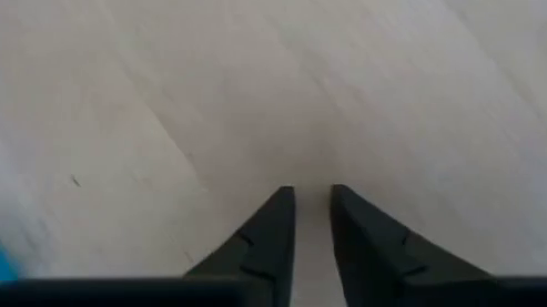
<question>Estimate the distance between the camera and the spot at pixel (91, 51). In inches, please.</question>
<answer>4.3</answer>
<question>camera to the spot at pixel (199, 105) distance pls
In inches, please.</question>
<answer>4.2</answer>
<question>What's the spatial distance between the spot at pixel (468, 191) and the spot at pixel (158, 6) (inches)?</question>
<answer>4.1</answer>
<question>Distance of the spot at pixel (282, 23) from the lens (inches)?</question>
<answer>4.1</answer>
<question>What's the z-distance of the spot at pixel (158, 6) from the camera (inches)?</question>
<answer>4.2</answer>
